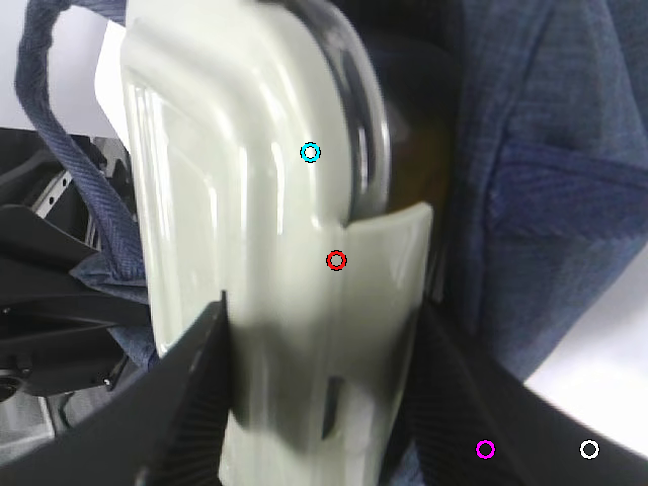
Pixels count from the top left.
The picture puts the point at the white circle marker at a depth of 0.063 m.
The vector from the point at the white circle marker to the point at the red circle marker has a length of 0.045 m.
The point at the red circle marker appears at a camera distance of 0.086 m.
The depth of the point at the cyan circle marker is 0.085 m.
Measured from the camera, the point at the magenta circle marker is 0.067 m away.
